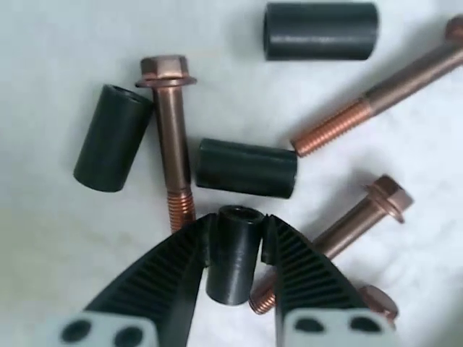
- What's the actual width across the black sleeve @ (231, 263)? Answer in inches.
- 0.7 inches
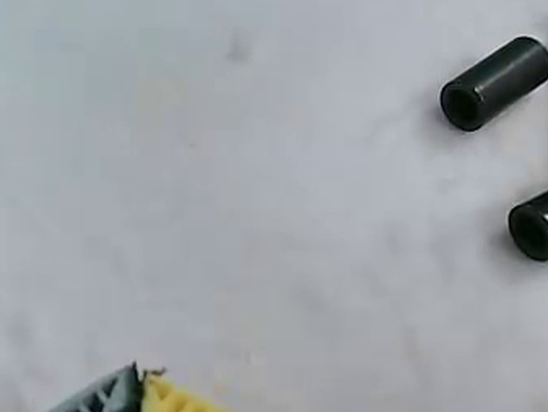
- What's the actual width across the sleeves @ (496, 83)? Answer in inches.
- 0.7 inches
